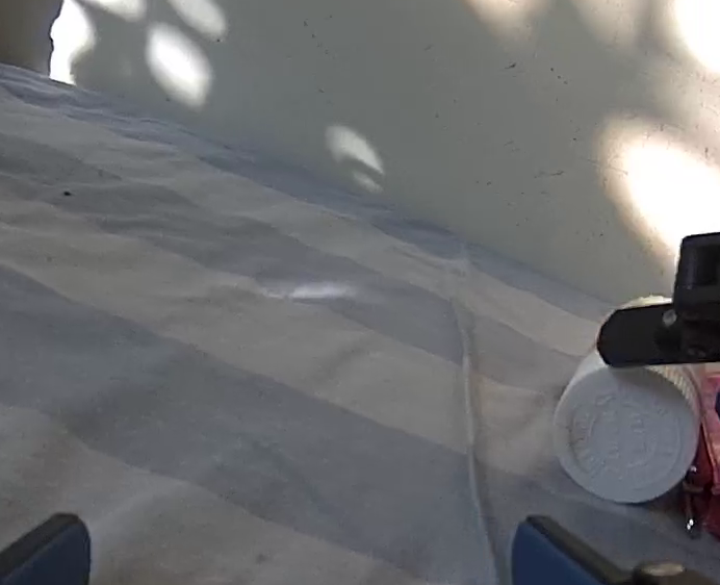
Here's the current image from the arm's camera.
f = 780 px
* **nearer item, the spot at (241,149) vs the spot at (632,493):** spot at (632,493)
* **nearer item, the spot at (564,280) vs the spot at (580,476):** spot at (580,476)
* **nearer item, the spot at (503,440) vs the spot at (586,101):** spot at (503,440)
